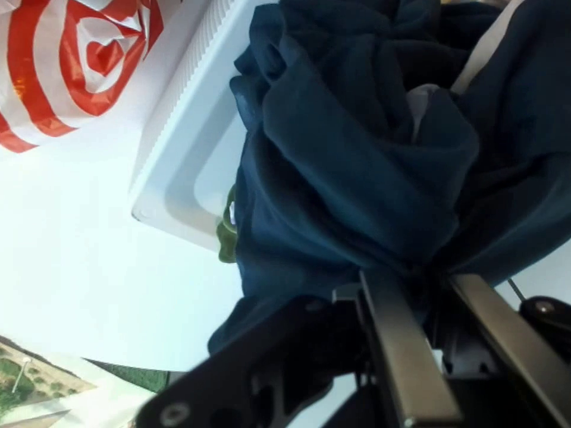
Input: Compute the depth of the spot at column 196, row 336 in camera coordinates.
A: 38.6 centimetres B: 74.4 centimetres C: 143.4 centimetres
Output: B
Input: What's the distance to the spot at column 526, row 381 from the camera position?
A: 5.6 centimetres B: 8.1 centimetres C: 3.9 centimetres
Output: B
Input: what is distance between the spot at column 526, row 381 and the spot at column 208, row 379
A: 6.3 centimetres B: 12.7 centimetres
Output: A
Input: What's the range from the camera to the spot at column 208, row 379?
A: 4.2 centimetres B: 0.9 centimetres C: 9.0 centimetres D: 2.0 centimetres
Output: C
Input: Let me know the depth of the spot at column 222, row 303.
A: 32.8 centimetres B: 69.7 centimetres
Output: B
